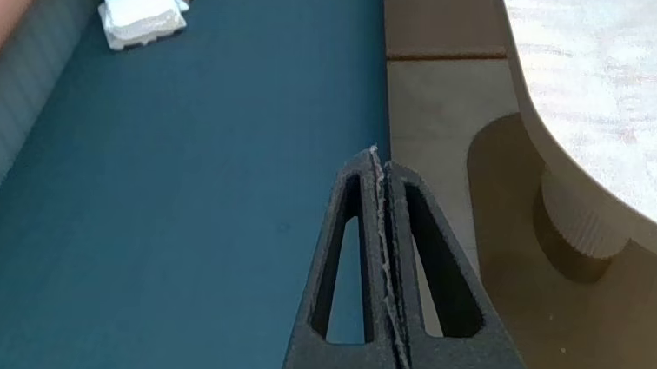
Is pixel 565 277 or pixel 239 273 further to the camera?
pixel 565 277

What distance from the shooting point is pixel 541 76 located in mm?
372

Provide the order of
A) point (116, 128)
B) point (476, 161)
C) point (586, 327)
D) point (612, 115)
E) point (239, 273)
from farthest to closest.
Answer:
point (476, 161)
point (586, 327)
point (116, 128)
point (239, 273)
point (612, 115)

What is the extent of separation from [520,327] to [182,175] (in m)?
0.669

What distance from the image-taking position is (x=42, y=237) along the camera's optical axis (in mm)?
697

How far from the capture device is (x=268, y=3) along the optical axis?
1.016 meters

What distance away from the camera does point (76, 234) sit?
0.696 metres

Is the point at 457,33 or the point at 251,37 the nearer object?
the point at 251,37

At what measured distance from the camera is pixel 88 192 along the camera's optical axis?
0.741 metres

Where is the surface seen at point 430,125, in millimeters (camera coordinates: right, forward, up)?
(255, 1415, 147)

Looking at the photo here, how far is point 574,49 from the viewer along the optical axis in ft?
1.283

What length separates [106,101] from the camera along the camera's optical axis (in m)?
0.862

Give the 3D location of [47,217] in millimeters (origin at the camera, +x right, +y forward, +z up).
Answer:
(-361, 718, -43)

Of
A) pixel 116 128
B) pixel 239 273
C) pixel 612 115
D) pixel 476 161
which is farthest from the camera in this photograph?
pixel 476 161

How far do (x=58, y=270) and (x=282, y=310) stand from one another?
0.277 m

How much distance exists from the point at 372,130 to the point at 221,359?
0.375 m

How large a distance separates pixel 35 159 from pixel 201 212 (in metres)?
0.276

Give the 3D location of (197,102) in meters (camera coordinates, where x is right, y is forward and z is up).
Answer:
(-0.196, 0.846, 0.123)

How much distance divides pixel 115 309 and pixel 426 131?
95.3cm

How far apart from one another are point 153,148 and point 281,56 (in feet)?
0.849

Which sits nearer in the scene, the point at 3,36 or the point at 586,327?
the point at 3,36

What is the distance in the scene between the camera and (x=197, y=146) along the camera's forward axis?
78.5 centimetres

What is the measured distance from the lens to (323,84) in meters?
0.857
